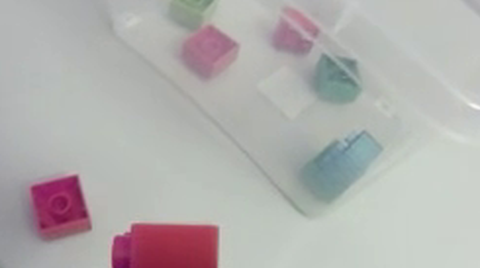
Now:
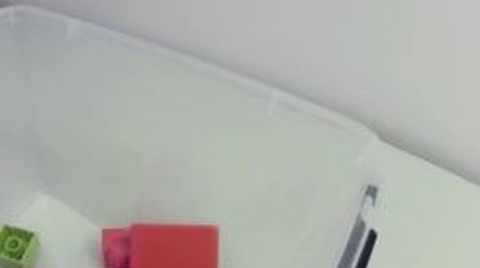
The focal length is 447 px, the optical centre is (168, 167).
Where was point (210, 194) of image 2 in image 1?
out of view
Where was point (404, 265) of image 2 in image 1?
out of view
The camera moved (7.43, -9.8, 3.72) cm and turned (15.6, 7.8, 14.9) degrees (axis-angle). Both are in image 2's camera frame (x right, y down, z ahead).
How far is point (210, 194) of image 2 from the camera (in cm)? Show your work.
In image 1: out of view, so can't triangulate
Depth: about 29.3 cm
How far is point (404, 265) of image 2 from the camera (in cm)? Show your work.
In image 1: out of view, so can't triangulate
Depth: about 36.0 cm
